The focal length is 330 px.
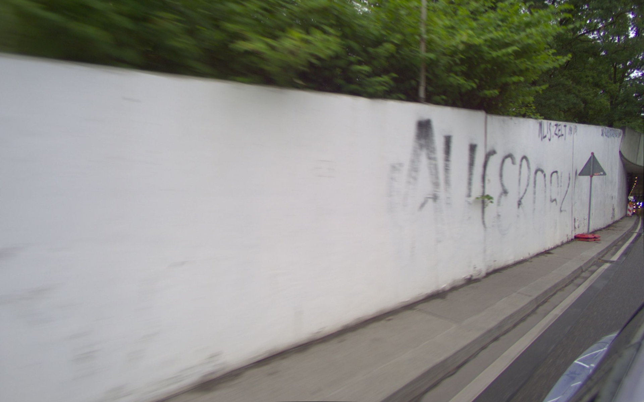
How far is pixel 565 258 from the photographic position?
7622mm

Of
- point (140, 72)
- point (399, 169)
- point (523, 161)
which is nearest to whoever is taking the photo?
point (140, 72)

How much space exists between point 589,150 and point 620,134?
13.4 metres

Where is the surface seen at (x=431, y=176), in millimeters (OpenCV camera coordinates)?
(1572, -280, 4619)

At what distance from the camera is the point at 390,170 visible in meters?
4.00

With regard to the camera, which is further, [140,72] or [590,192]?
[590,192]

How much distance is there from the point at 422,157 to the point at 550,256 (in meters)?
5.65

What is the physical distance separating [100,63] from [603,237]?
49.6 feet

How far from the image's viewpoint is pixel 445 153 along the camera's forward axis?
15.9ft

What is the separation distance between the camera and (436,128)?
184 inches

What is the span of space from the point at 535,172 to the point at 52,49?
8.98 metres

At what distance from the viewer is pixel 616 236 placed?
496 inches

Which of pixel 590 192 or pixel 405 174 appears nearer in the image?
pixel 405 174

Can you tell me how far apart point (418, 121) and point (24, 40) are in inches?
151

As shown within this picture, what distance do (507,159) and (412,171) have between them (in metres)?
3.41

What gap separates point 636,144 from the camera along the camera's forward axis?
30.1m

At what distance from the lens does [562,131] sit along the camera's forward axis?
987cm

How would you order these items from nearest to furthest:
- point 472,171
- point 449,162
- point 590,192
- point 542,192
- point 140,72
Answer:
point 140,72 < point 449,162 < point 472,171 < point 542,192 < point 590,192

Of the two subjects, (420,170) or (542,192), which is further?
(542,192)

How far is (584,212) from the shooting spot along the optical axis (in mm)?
12526

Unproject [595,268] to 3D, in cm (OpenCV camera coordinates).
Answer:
(618, 153, 742)

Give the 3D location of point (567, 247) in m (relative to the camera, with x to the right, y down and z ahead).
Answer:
(7.00, 1.37, 9.34)

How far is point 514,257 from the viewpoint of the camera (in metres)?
6.86
